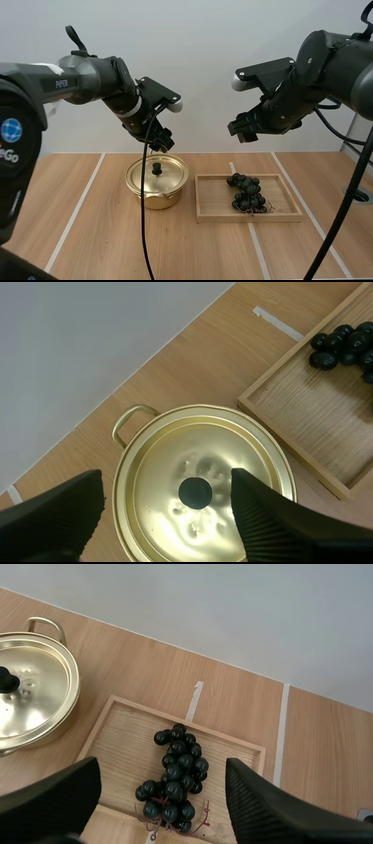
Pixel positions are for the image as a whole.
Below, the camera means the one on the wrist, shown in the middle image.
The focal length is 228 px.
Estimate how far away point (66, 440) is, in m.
0.339
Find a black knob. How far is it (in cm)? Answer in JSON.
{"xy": [194, 493], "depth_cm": 18.4}
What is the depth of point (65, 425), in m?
0.328
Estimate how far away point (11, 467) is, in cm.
31.2
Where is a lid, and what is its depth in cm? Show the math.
Position in the image: (175, 457)
Edge pixels: (114, 483), (294, 482)
Apparent size = sqrt((294 - 114)**2 + (483 - 482)**2) = 180 px
Physical size ~ 16.8 cm
Depth = focal length * physical size / apparent size = 228 * 16.8 / 180 = 21.3 cm
